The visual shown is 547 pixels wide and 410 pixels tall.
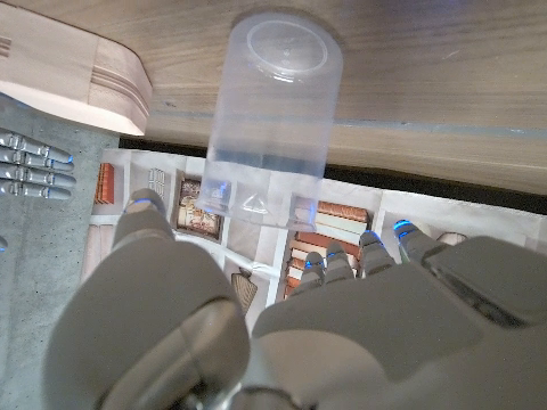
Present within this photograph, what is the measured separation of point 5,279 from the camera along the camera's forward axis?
2.269 ft

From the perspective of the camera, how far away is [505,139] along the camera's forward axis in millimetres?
218

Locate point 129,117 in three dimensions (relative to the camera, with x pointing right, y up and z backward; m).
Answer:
(-0.120, 0.066, -0.211)

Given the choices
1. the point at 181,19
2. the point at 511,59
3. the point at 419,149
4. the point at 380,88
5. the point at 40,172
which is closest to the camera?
the point at 511,59

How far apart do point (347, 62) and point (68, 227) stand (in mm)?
988

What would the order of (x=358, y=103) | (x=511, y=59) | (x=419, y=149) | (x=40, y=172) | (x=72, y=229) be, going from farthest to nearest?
(x=72, y=229), (x=40, y=172), (x=419, y=149), (x=358, y=103), (x=511, y=59)

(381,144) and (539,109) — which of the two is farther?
(381,144)

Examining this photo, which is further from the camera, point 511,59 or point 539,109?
point 539,109

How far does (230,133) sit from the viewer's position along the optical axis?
140 millimetres

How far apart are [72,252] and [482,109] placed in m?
1.076

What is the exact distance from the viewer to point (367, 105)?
208 mm

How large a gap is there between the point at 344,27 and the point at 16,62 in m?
0.216

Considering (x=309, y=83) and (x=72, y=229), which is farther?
(x=72, y=229)

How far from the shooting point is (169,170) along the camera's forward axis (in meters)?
0.660

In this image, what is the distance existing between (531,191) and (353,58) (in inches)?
15.50

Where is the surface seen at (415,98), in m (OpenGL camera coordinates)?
(0.099, 0.068, -0.183)

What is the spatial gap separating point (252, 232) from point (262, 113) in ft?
1.353

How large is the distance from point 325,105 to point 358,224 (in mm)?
322

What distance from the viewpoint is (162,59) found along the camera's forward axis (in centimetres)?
20.6

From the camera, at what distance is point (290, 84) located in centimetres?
13.7

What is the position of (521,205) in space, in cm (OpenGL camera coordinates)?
(36.9, -0.2, -38.6)

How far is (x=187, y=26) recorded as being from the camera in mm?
156

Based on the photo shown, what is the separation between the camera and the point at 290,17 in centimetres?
13.0
